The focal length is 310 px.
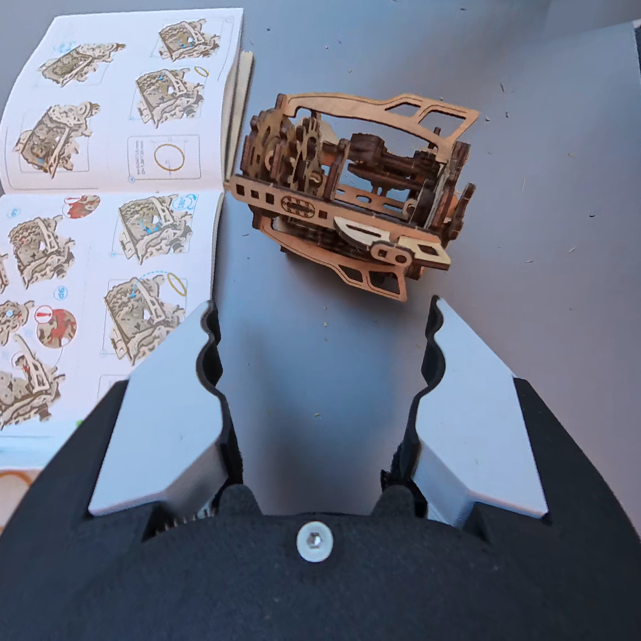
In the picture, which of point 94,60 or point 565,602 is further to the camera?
point 94,60

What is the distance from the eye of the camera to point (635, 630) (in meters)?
0.043

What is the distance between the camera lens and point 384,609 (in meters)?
0.042

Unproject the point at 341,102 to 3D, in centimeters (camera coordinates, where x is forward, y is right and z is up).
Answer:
(12.4, 0.9, 8.6)

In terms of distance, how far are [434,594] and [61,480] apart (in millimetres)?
72

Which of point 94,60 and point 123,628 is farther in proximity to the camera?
point 94,60

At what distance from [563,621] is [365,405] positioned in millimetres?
119

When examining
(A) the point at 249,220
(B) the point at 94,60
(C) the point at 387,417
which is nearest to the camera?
(C) the point at 387,417

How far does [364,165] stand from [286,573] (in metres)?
0.140

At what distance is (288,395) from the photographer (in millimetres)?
164

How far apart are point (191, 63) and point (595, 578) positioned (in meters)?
0.294

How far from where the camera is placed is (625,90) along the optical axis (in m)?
0.195

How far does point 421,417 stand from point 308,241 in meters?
0.091

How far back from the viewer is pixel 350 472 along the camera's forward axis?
6.02 inches

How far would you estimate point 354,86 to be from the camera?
20.8cm

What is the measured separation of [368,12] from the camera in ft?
0.731

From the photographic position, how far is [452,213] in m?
0.124

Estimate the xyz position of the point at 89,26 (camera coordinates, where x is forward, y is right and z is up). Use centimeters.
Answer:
(23.3, -16.8, 21.4)

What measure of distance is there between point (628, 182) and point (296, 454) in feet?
0.798

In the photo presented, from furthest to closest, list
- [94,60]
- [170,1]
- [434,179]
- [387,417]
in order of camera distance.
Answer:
1. [170,1]
2. [94,60]
3. [387,417]
4. [434,179]

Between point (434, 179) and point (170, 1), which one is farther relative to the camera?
point (170, 1)

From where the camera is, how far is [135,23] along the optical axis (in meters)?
0.231

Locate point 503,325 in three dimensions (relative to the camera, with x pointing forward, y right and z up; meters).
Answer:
(0.165, 0.098, -0.003)
